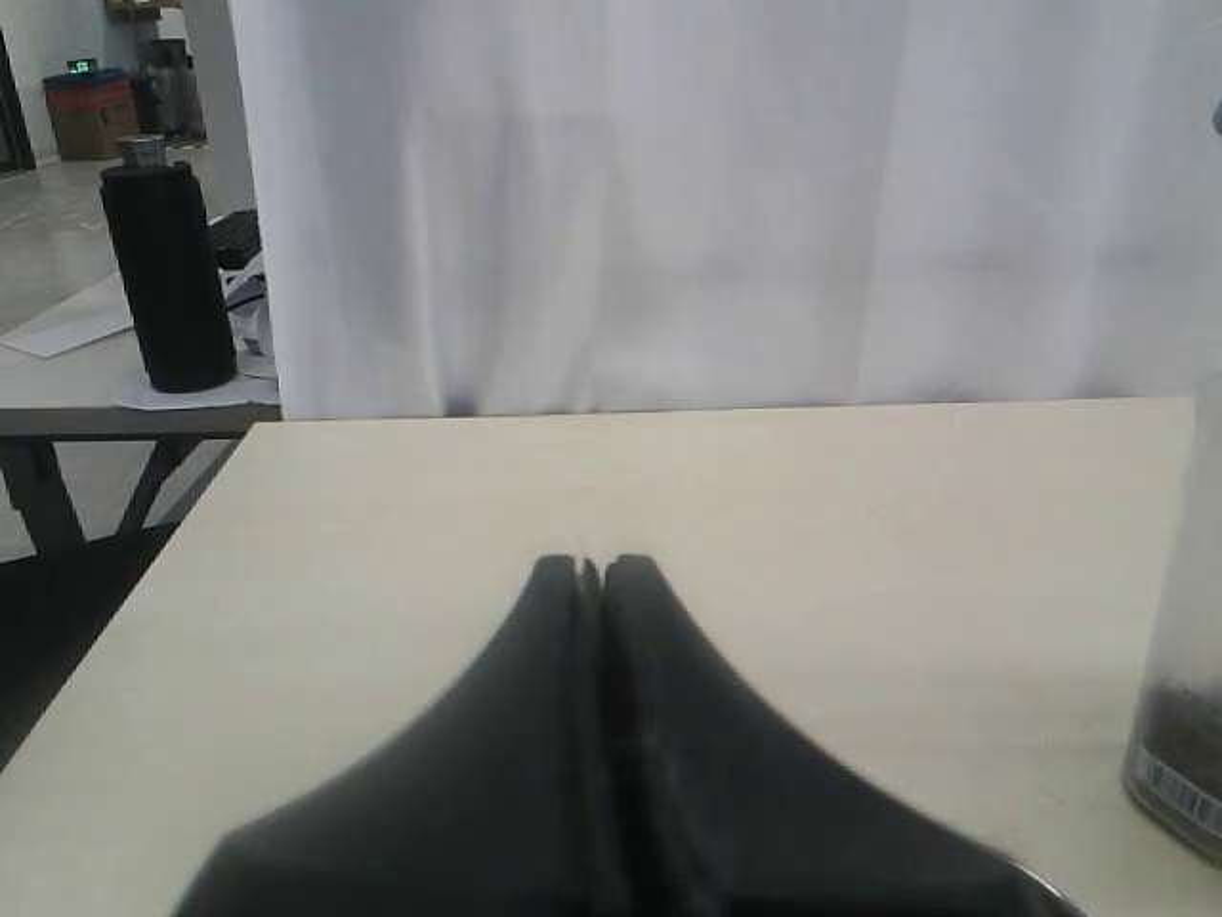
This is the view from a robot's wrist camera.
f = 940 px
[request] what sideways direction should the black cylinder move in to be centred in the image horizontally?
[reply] Right
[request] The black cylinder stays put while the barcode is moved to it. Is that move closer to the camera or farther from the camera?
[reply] Farther
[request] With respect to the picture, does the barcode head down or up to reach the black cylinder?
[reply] Up
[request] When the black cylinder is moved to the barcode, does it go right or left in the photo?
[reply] Right
